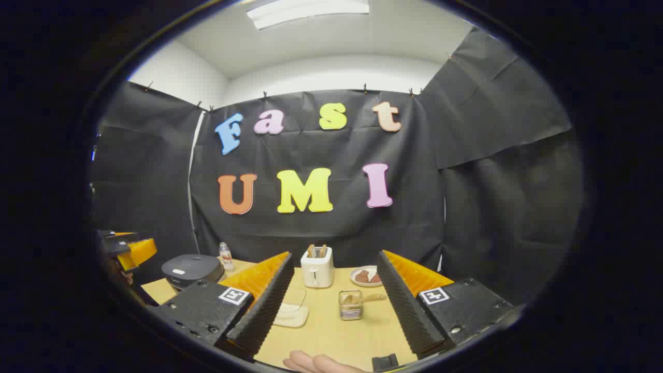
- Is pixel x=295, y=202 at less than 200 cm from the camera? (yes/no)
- yes
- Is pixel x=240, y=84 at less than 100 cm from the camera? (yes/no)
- no
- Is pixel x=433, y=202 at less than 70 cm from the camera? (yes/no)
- no
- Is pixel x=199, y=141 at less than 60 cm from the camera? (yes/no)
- no
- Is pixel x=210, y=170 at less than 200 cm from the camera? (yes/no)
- yes
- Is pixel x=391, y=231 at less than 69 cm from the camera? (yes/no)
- no
